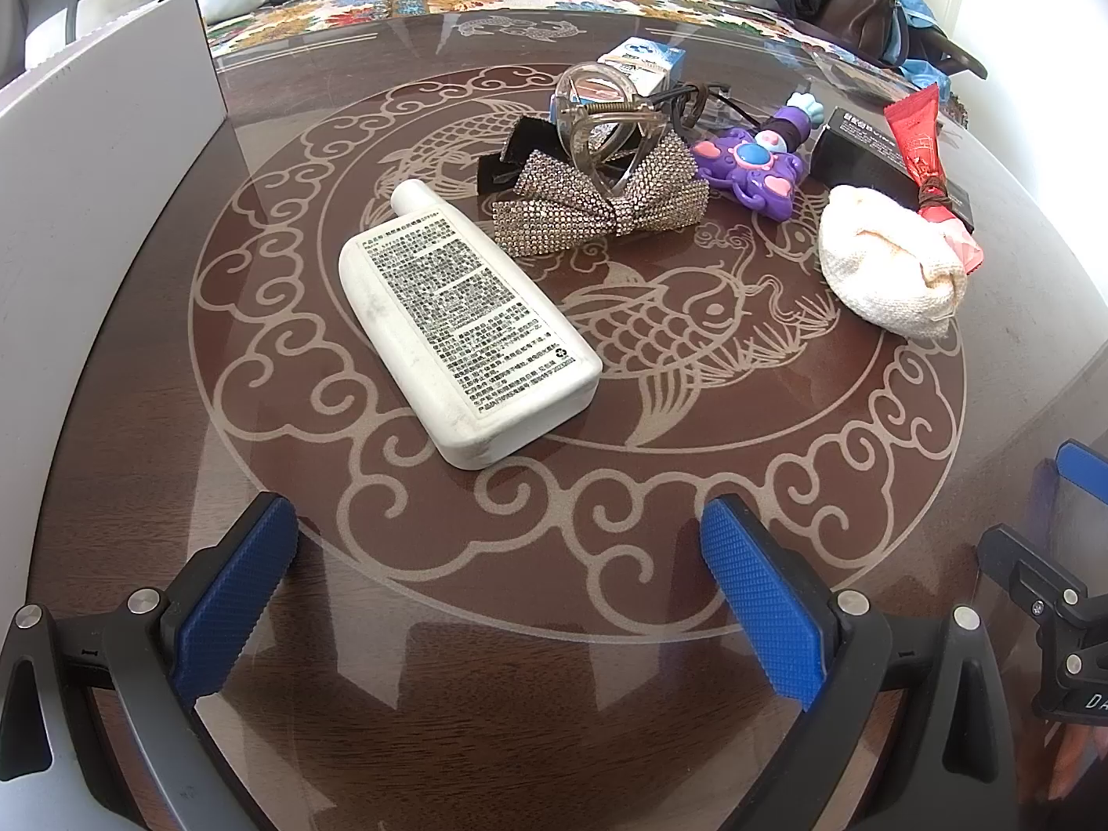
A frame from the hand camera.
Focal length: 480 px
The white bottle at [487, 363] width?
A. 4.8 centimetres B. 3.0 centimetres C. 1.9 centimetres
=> A.
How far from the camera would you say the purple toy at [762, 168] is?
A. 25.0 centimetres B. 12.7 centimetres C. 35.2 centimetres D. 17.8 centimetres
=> D.
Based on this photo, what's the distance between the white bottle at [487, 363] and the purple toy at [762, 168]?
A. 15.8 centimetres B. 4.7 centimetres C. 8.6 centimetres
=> A.
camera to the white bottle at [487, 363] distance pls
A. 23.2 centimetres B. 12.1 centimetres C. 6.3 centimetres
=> B.
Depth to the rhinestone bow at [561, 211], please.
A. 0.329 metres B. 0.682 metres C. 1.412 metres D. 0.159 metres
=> D.
